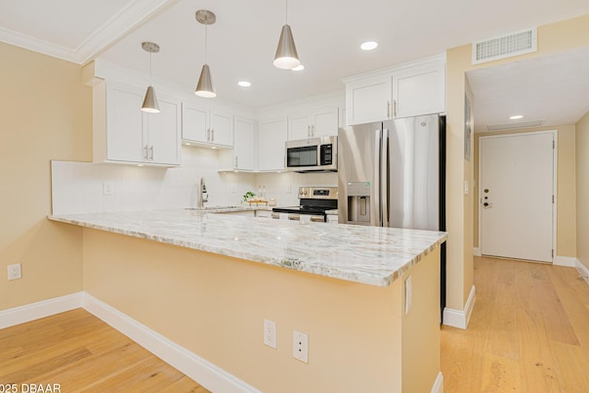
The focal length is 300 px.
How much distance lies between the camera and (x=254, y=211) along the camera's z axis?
433cm

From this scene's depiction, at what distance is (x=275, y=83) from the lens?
350 cm

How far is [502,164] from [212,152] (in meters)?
4.69

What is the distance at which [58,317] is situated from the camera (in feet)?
9.04

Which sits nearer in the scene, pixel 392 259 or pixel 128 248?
pixel 392 259

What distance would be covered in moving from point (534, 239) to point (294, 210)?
396 cm

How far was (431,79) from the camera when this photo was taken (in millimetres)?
2786

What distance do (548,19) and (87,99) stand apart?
398cm

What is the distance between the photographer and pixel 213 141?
13.0 ft

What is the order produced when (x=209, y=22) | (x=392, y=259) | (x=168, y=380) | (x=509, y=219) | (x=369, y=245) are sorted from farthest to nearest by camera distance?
(x=509, y=219), (x=209, y=22), (x=168, y=380), (x=369, y=245), (x=392, y=259)

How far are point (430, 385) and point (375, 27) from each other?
7.65 ft

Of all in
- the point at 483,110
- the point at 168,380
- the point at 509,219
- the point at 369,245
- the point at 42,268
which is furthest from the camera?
the point at 509,219

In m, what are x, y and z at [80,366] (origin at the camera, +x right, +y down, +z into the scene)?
(-1.39, 1.10, 1.97)

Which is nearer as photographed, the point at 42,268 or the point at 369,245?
the point at 369,245

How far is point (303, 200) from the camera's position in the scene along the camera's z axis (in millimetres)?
4351

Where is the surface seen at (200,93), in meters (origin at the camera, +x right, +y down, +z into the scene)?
(-0.62, -0.69, 2.03)

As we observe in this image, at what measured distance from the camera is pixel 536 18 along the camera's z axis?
2.16 metres

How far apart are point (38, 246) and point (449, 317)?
3728mm

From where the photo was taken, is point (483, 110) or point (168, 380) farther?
point (483, 110)

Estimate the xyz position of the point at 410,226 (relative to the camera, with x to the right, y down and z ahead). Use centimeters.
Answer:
(101, 26, 263)

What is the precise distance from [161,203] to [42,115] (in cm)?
141

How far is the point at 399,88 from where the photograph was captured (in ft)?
9.68

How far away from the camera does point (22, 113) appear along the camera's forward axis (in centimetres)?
263
